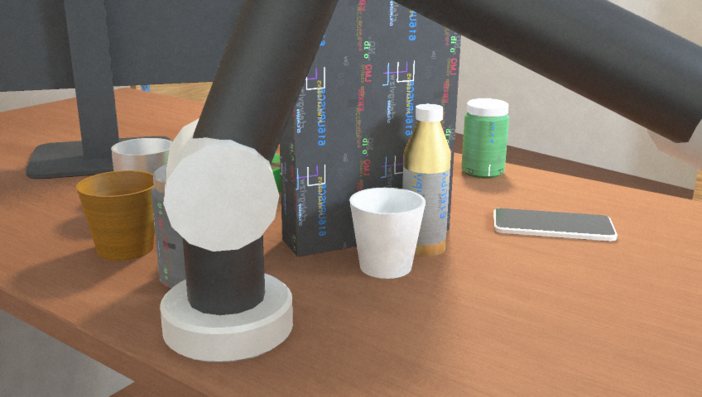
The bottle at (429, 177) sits 32 in from the camera.
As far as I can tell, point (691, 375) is 24 in from the camera.
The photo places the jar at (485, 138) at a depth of 42 in.
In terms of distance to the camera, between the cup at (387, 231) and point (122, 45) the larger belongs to point (122, 45).
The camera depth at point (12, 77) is 43 in.
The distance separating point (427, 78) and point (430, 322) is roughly 11 in.
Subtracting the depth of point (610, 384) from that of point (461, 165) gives 22 in.
